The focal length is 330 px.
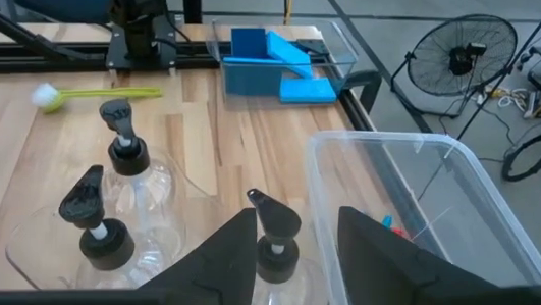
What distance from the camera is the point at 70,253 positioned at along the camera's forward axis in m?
0.38

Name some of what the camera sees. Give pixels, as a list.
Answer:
- yellow-green brush (99, 95)

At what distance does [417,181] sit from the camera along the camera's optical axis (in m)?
0.41

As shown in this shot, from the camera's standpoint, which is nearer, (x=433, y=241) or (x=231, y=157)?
(x=433, y=241)

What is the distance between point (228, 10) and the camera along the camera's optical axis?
2.72m

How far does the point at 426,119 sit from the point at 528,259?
191.6cm

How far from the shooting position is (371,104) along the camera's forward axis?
694mm

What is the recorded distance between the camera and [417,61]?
6.376ft

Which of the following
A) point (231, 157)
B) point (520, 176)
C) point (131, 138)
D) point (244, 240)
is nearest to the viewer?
point (244, 240)

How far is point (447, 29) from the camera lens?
70.92 inches

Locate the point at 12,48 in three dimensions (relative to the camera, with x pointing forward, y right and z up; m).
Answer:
(0.605, -0.473, 0.191)

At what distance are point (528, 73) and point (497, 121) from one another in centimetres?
66.9

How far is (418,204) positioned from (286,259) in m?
0.28

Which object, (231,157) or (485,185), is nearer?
(485,185)

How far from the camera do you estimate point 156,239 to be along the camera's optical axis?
0.28 meters

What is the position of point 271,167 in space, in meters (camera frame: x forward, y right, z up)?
(0.507, 0.001, -0.024)

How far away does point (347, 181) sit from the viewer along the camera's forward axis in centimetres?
50.2

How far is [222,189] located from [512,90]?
2.60 meters
